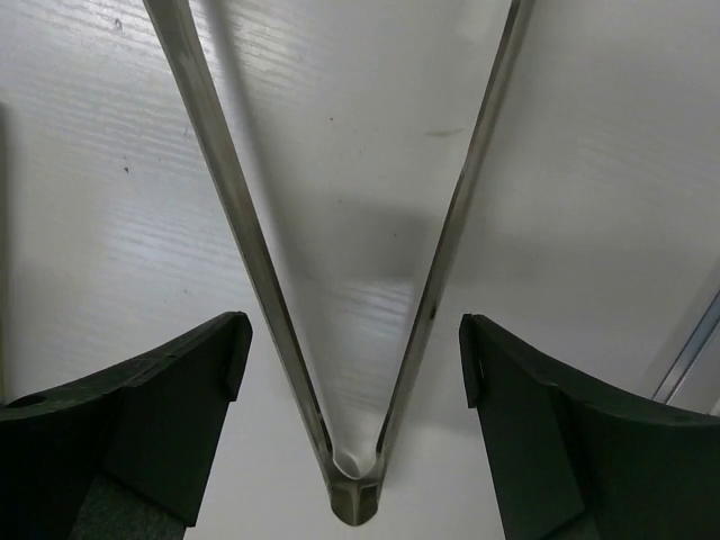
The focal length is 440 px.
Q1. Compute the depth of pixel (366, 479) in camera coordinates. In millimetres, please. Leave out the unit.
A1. 208

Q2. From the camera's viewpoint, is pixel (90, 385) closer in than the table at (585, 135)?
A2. Yes

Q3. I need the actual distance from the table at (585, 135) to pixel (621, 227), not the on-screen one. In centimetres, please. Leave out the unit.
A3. 3.7

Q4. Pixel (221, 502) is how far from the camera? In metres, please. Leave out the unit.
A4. 0.220

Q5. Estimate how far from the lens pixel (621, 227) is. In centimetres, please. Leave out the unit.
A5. 15.7

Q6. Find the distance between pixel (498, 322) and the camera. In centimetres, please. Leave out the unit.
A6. 17.4

